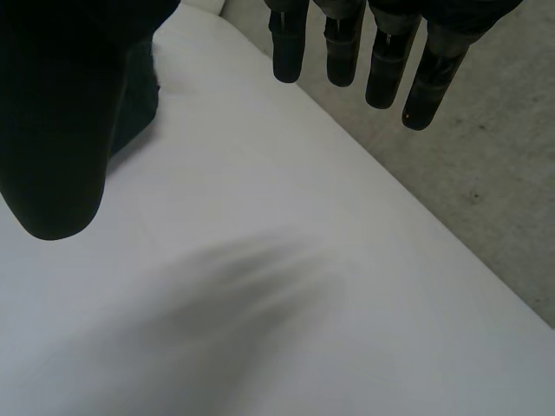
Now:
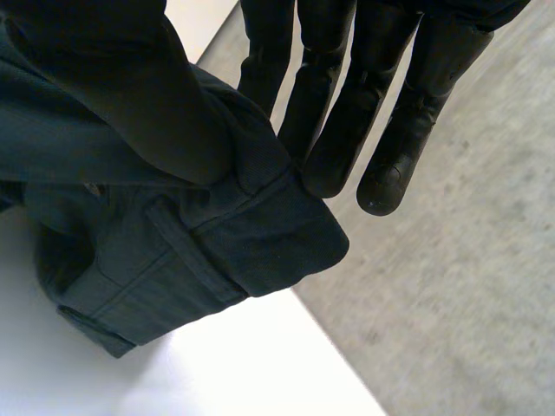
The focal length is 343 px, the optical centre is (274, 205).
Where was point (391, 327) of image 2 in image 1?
[495, 184]
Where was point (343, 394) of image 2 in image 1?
[446, 251]
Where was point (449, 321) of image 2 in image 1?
out of view
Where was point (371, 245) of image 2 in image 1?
[470, 101]
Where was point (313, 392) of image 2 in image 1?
[417, 246]
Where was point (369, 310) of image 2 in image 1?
[469, 171]
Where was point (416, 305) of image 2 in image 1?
[526, 157]
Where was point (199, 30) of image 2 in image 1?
out of view
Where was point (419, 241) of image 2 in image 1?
[531, 85]
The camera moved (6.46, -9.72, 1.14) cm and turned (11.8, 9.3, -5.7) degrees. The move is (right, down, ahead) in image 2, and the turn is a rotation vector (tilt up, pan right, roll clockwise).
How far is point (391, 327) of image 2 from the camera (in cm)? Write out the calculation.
Match in image 1: (495, 184)
Lens distortion: small
Corrected for the turn = (495, 184) rotated by (-11.8, -9.3, 5.7) degrees = (423, 272)
Disparity in y = 272 - 327 = -55 px
Pixels from centre = 272 - 205 = 67 px
Depth = (focal length * move down - pixels from centre * move ahead) / disparity = (343 * (-9.72) - 67 * 1.14) / (-55) = (-3333.96 - 76.38) / (-55) = -3410.34 / (-55) = 62.0 cm
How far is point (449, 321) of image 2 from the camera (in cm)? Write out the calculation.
Match in image 1: out of view, so can't triangulate
Depth by eye: about 56.4 cm
